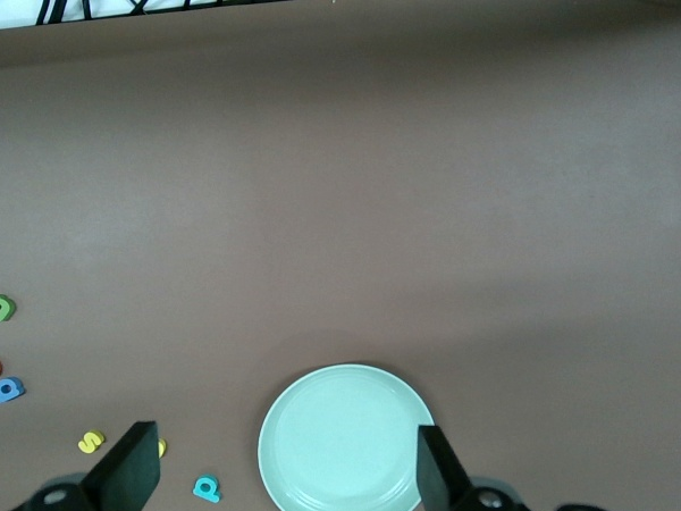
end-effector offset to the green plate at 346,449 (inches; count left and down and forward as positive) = -2, 7, 13
